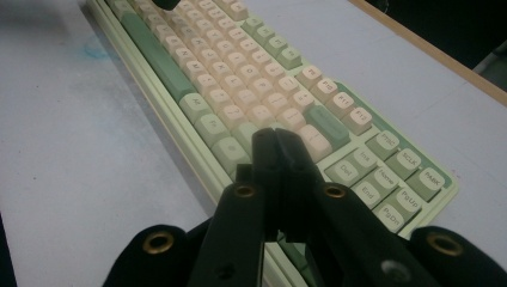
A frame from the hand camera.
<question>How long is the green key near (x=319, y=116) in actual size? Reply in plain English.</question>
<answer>0.037 m, roughly.</answer>
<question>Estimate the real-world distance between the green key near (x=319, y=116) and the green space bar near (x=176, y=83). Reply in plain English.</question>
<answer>Around 0.112 m.</answer>
